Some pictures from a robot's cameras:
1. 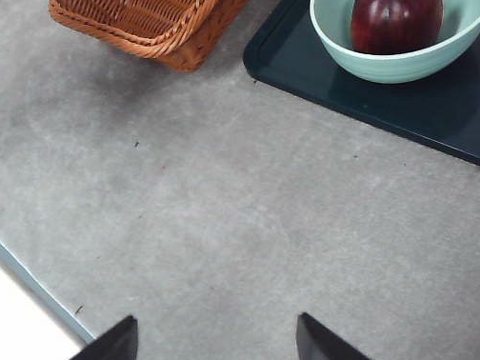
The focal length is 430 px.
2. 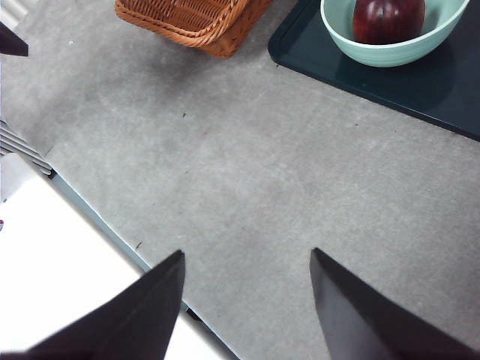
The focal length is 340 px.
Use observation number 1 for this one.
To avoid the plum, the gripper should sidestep left.
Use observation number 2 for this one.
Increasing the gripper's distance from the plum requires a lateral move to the left.
